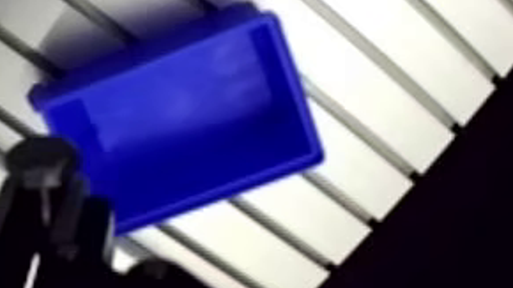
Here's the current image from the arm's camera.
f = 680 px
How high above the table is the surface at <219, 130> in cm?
Roughly 0.0 cm
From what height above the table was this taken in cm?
Roughly 46.2 cm
